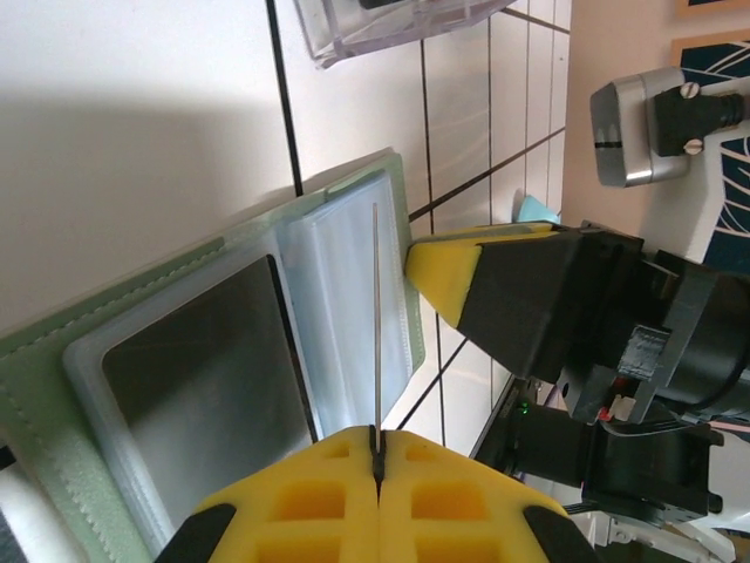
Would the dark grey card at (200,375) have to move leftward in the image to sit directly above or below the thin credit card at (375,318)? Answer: no
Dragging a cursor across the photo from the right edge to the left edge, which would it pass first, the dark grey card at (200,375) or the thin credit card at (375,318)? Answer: the thin credit card
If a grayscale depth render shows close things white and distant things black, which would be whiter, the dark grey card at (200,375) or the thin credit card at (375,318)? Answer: the dark grey card
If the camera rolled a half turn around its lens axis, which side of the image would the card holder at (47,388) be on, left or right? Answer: right
